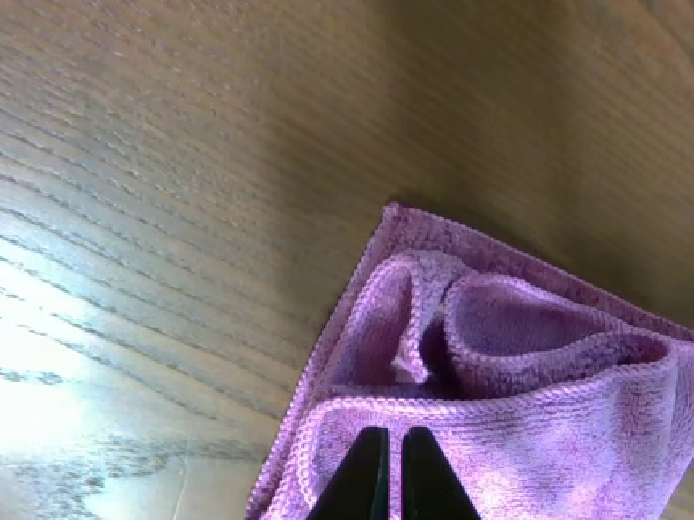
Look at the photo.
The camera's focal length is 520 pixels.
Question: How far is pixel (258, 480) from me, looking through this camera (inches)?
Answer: About 7 in.

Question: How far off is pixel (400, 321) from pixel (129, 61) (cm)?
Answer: Approximately 11 cm.

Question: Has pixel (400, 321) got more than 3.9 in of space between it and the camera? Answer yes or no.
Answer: Yes

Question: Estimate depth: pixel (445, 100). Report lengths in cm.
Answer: Looks like 18 cm.

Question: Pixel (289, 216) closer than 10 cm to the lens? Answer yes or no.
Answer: No

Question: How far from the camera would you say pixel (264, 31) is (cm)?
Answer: 16 cm from the camera.

